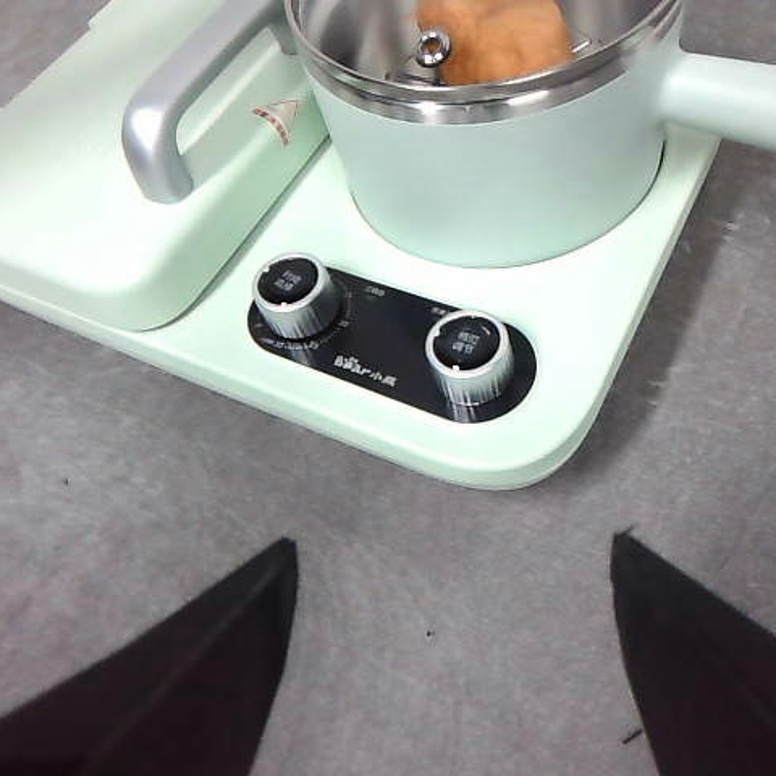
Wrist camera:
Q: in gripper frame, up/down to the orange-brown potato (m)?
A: 0.094 m up
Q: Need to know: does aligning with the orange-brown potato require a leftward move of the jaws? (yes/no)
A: No
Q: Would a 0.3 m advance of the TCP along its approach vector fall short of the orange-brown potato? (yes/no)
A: No
